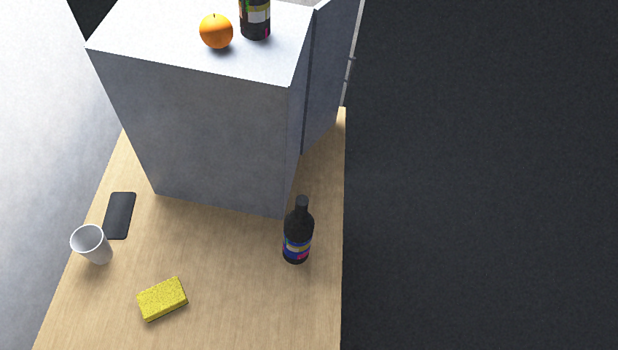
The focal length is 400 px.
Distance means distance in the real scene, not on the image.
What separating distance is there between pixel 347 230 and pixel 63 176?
1.27 meters

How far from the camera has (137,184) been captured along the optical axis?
1231 millimetres

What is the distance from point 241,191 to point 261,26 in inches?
18.62

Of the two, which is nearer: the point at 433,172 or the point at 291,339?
the point at 291,339

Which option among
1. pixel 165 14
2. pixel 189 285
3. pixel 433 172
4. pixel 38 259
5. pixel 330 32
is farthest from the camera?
pixel 433 172

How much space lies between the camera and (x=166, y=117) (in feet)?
2.92

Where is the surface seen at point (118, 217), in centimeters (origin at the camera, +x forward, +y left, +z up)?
(115.8, 54.6, -12.2)

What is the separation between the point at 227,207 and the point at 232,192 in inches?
3.86

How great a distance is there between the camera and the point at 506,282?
1.96 m

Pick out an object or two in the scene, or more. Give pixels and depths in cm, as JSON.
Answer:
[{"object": "phone", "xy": [119, 215], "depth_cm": 116.2}, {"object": "cup", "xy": [90, 240], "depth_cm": 107.2}, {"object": "bottle", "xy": [298, 232], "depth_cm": 96.6}, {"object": "sponge", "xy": [162, 299], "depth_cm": 101.4}]

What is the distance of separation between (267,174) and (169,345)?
1.584 feet

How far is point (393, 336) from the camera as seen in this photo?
1782 mm

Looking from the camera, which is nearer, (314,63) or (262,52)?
(262,52)

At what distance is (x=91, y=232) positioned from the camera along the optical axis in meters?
1.05

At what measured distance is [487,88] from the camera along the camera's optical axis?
8.813 ft

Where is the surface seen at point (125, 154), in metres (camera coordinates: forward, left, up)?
(1.285, 0.582, 0.064)

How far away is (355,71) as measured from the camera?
2676 millimetres

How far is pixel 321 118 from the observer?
1278mm
